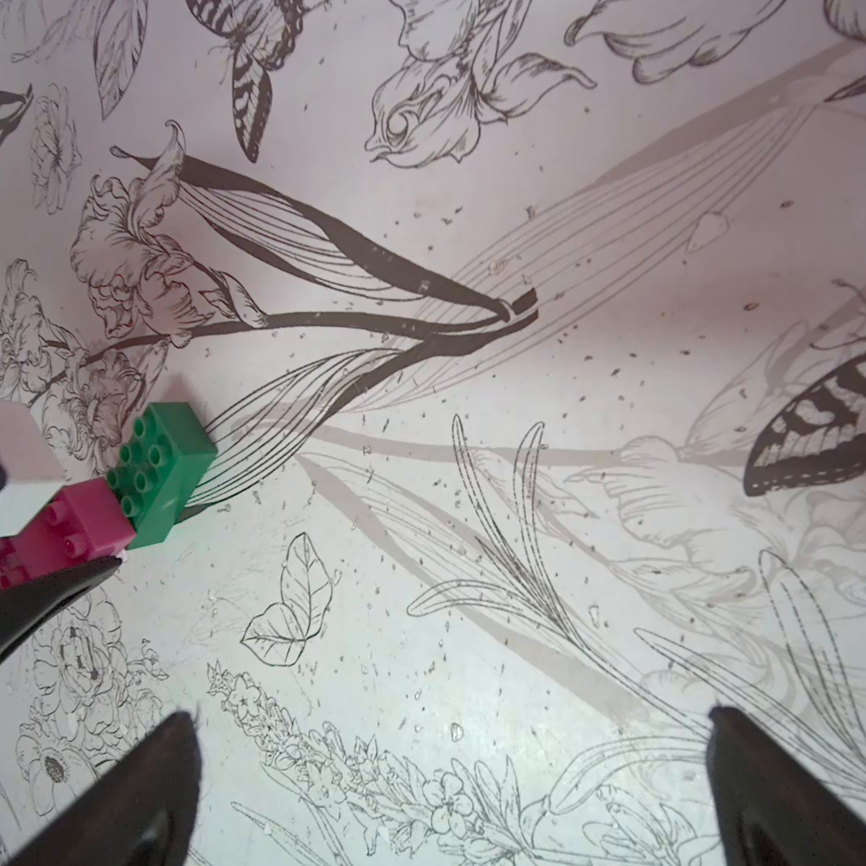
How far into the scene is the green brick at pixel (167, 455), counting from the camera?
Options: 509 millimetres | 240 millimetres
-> 240 millimetres
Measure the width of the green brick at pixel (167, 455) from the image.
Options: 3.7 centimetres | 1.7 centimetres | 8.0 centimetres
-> 3.7 centimetres
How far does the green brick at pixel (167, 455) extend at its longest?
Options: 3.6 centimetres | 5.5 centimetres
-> 5.5 centimetres
